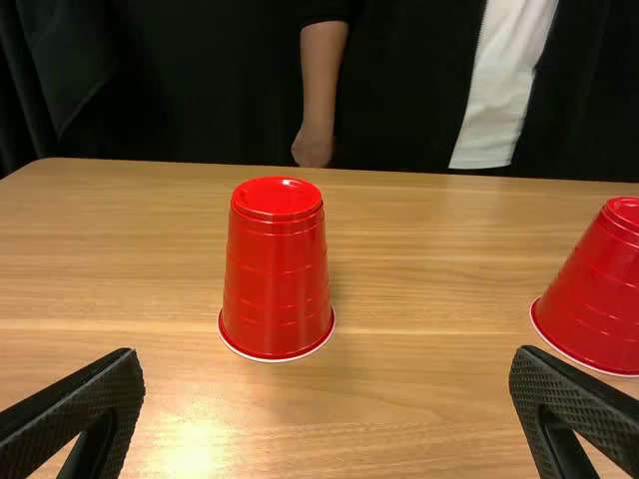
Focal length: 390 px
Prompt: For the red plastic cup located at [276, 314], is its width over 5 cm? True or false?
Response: true

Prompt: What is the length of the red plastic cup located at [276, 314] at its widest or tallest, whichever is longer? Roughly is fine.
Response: roughly 13 cm

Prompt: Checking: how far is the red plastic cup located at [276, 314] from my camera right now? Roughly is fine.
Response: roughly 27 cm

